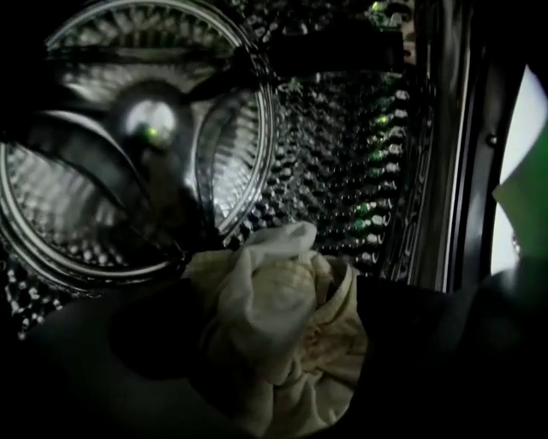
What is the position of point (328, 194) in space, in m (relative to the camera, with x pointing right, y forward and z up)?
(0.094, 0.221, 0.045)

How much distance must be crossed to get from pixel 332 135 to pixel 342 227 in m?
0.171

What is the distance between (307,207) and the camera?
0.241 m

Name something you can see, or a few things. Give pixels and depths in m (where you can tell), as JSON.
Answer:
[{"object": "drum", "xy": [350, 145], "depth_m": 0.194}, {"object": "crumpled cream cloth", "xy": [274, 292]}, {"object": "round back wall", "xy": [86, 198]}]

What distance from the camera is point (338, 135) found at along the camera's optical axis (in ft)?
0.660

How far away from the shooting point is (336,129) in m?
0.198

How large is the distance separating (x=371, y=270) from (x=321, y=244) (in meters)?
0.090

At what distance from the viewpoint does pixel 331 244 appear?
203 mm

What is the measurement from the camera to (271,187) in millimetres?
292

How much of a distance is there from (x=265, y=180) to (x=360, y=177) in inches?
7.93

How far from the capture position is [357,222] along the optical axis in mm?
190

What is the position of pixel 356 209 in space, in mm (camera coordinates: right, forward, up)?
(133, 193, 16)

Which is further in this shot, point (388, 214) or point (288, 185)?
point (288, 185)

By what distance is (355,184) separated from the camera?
0.196 meters

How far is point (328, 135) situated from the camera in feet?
0.698

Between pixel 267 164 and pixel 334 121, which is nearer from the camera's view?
pixel 334 121

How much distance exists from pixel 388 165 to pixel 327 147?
114 millimetres
